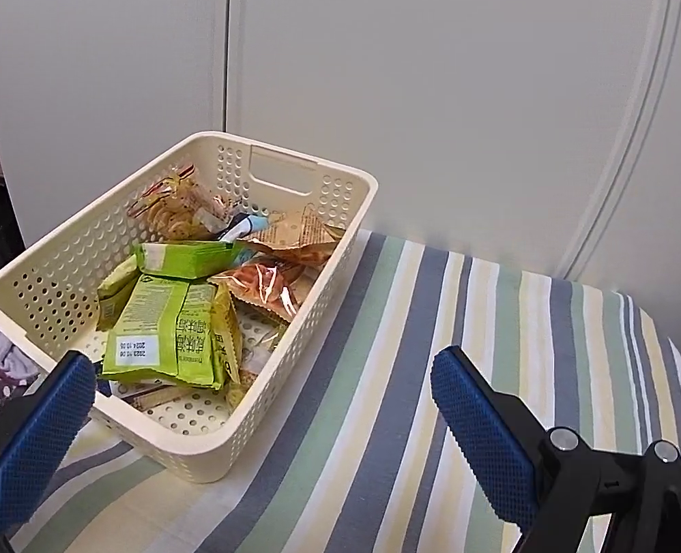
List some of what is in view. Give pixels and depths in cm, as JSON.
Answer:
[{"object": "orange-red bag", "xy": [265, 288], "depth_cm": 34.0}, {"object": "cream perforated basket", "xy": [46, 274], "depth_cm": 26.1}]

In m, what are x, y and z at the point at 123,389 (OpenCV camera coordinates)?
(-0.157, 0.089, 0.275)

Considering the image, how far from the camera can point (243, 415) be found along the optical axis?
0.198 meters

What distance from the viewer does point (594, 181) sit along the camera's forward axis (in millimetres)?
408

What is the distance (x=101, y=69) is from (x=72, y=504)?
48.6 cm

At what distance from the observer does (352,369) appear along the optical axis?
0.357 m

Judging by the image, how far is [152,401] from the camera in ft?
0.944

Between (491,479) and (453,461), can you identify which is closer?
(491,479)

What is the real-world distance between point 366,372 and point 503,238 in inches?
9.63

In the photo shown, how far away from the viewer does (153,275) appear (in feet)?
1.070

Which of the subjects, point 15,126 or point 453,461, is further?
point 15,126

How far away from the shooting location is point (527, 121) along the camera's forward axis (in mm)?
386

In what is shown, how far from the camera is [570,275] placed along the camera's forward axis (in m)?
0.491

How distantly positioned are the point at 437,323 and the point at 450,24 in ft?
0.954

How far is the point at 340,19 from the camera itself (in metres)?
0.352

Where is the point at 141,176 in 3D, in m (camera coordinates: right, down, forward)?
(-0.175, -0.087, 0.335)

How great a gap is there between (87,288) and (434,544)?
0.342 meters

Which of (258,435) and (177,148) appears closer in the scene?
(258,435)
